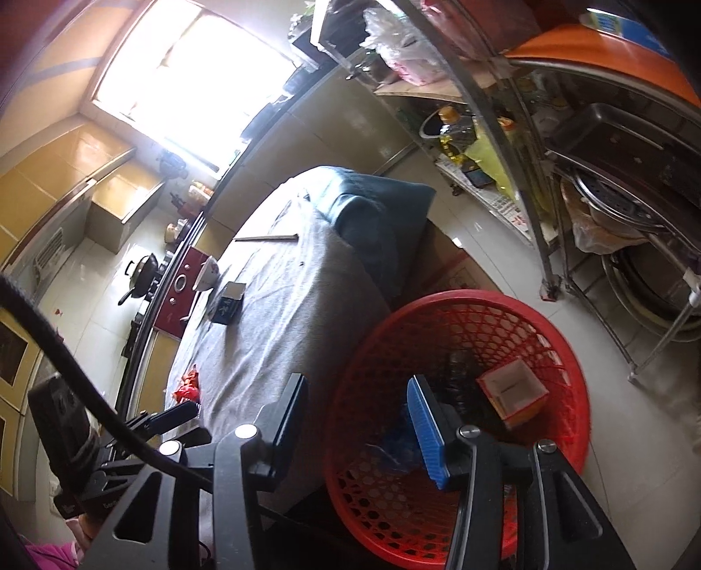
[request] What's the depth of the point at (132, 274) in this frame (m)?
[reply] About 1.196 m.
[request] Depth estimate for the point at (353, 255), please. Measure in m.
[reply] About 0.274 m.
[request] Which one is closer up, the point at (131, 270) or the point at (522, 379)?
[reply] The point at (522, 379).
